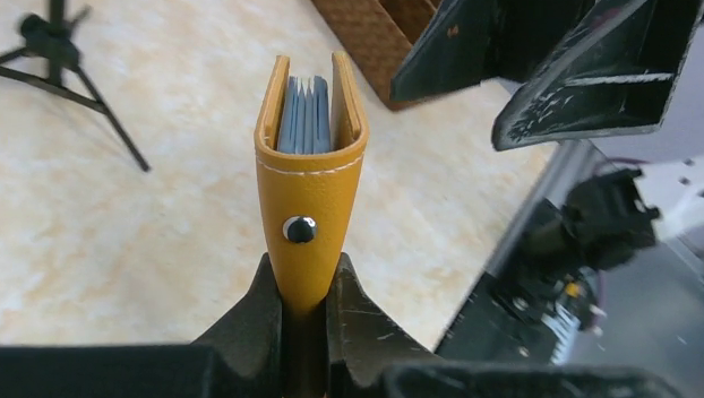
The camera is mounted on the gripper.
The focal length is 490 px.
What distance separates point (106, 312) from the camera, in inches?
13.8in
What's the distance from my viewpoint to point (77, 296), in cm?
34.4cm
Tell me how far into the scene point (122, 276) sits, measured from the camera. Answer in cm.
36.7cm
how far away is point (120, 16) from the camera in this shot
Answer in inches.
18.9in
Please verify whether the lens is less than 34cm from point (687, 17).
yes
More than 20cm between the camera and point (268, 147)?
no
